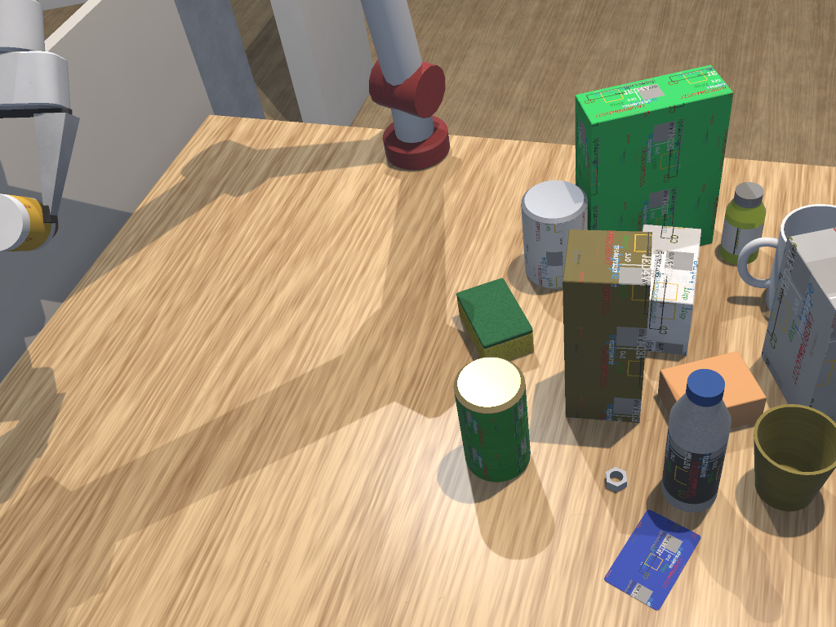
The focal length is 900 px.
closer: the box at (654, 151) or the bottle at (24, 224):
the bottle
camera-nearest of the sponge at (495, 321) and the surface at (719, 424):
the surface at (719, 424)
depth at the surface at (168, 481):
944 millimetres
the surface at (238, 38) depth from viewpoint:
2229 millimetres
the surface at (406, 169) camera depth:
1251 millimetres
